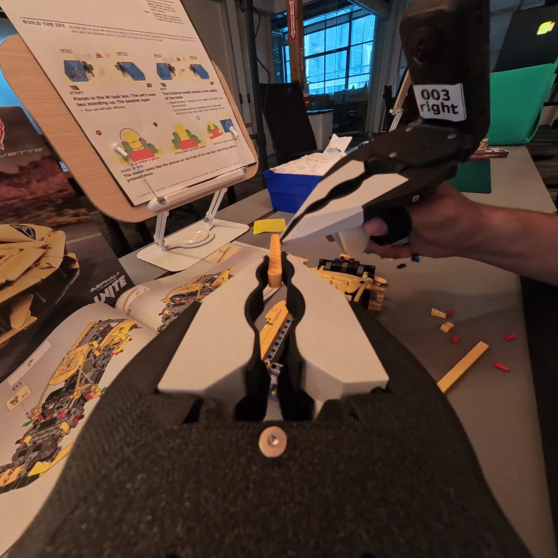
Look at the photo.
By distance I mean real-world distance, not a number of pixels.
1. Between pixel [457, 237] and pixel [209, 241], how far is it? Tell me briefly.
Just about 454 mm.
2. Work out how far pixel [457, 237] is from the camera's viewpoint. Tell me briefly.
221 mm, roughly.
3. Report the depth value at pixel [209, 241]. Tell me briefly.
About 533 mm.
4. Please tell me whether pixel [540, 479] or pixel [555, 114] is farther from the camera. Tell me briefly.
Pixel [555, 114] is farther.
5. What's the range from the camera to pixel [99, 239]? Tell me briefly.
Its depth is about 351 mm.
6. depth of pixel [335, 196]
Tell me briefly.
I'd estimate 200 mm.
